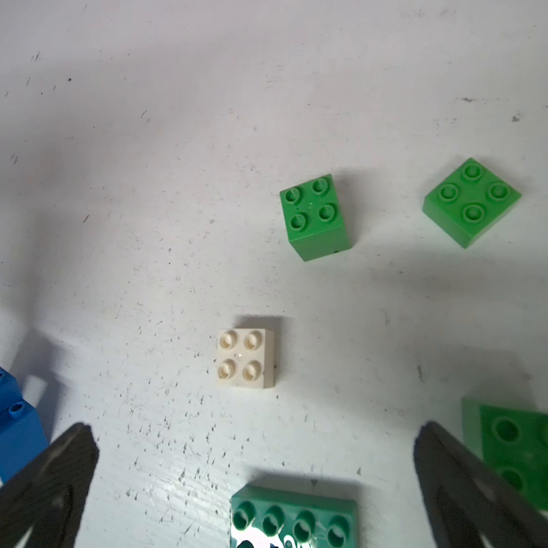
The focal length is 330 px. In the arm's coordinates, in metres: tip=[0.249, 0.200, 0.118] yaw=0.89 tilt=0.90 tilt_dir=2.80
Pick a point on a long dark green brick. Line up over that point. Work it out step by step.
Long dark green brick: pixel (293, 517)
Spot straight below the gripper: (329, 414)
Gap right in the image ≈ -0.017 m
Gap up in the image ≈ -0.043 m
Image right, in the arm's axes = (cos(yaw), sin(yaw)) = (cos(0.89), sin(0.89)) = (0.629, 0.777)
Image up, in the arm's axes = (-sin(yaw), cos(yaw)) = (-0.777, 0.629)
Move = gap right × image right + gap up × image up = -0.017 × (0.629, 0.777) + (-0.043) × (-0.777, 0.629) = (0.023, -0.040) m
New position = tip + move = (0.249, 0.200) + (0.023, -0.040) = (0.272, 0.160) m
Length of the move = √(0.023² + (-0.040)²) = 0.046 m
Already lined up (within 0.02 m)? 0.046 ≥ 0.02, so no
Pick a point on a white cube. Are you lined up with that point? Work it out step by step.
White cube: pixel (244, 357)
Spot straight below the gripper: (329, 414)
Gap right in the image ≈ -0.042 m
Gap up in the image ≈ 0.029 m
Image right, in the arm's axes = (cos(yaw), sin(yaw)) = (cos(0.89), sin(0.89)) = (0.629, 0.777)
Image up, in the arm's axes = (-sin(yaw), cos(yaw)) = (-0.777, 0.629)
Move = gap right × image right + gap up × image up = -0.042 × (0.629, 0.777) + 0.029 × (-0.777, 0.629) = (-0.049, -0.014) m
New position = tip + move = (0.249, 0.200) + (-0.049, -0.014) = (0.200, 0.186) m
Length of the move = √((-0.049)² + (-0.014)²) = 0.051 m
Lined up (within 0.02 m)? 0.051 ≥ 0.02, so no
